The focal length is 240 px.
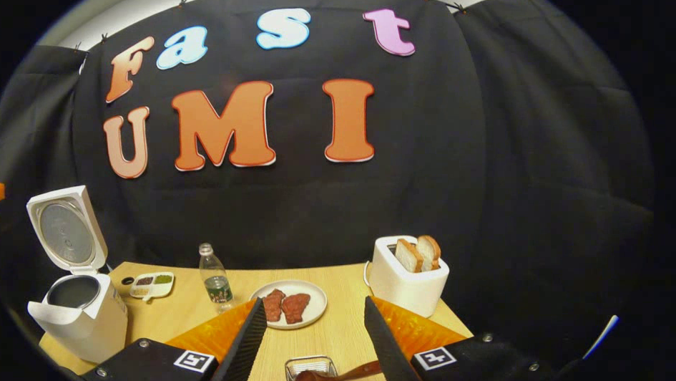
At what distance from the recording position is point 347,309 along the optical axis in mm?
506

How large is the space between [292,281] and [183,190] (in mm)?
513

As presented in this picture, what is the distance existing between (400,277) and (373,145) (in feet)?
1.605

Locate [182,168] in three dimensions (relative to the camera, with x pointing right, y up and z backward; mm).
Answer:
(-526, 91, -647)

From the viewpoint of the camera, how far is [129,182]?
0.612 m

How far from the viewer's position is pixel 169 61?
1.703 ft

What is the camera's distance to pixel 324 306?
49.1 cm

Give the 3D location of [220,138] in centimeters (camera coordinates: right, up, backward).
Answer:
(-37.1, 19.4, -64.9)

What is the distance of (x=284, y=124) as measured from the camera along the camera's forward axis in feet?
2.232

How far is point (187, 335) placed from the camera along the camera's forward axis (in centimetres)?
7.2

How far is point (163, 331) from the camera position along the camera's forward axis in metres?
0.326

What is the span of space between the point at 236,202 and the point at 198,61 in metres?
0.586

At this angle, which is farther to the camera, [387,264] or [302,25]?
[302,25]

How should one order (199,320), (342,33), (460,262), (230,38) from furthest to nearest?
(460,262), (342,33), (230,38), (199,320)

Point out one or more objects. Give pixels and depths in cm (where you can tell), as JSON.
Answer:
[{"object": "rice cooker", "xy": [80, 309]}, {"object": "wooden bench", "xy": [346, 337], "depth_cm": 40.0}, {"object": "wooden spoon", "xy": [325, 380]}]

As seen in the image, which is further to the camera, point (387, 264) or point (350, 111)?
point (350, 111)

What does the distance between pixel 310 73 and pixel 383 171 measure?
446mm

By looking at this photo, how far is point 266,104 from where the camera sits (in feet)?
2.141
